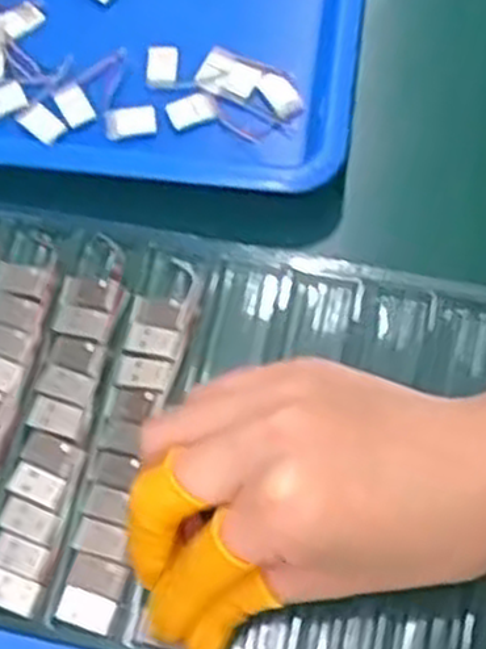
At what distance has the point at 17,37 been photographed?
1.434ft

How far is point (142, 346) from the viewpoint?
0.378 m

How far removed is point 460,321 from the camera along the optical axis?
0.380 metres

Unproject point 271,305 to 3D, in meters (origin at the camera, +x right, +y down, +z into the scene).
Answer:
(0.011, -0.007, 0.387)

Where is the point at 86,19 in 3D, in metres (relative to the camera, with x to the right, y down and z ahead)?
(-0.067, -0.129, 0.440)

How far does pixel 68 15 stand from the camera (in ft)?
1.449

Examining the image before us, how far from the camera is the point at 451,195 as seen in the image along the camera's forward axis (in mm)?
433

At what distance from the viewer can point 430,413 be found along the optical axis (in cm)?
30.6

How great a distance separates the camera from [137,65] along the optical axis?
1.399ft

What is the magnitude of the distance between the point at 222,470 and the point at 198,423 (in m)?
0.020

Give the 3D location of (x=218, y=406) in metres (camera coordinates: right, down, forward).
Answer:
(-0.007, 0.025, 0.308)

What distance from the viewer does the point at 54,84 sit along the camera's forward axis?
0.426m

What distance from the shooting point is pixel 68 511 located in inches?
13.98
